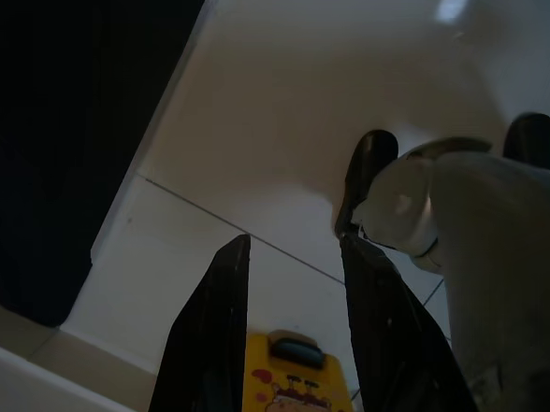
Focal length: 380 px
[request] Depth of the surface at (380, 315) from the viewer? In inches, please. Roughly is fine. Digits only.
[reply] 3
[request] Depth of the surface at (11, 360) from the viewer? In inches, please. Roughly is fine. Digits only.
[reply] 21
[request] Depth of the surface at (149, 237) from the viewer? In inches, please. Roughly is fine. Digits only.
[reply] 24
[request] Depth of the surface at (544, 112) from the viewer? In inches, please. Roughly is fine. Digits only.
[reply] 22
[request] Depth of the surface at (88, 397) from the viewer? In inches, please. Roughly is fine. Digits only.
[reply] 21
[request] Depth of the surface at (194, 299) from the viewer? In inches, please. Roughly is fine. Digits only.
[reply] 3
